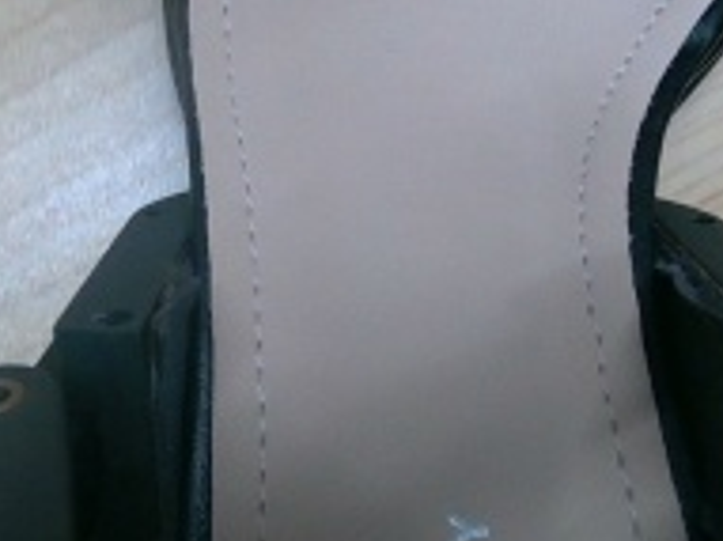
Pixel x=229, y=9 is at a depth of 3.5 inches.
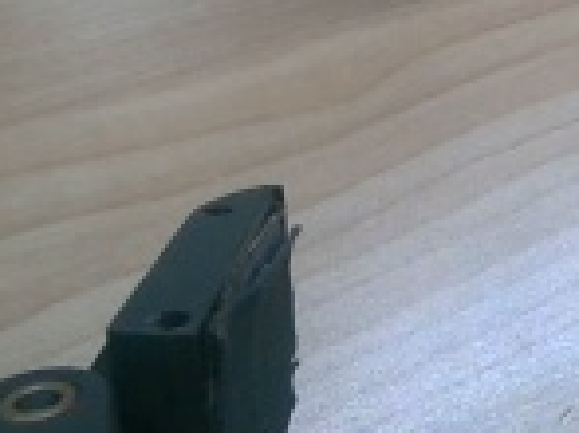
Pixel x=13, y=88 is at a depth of 7.3 inches.
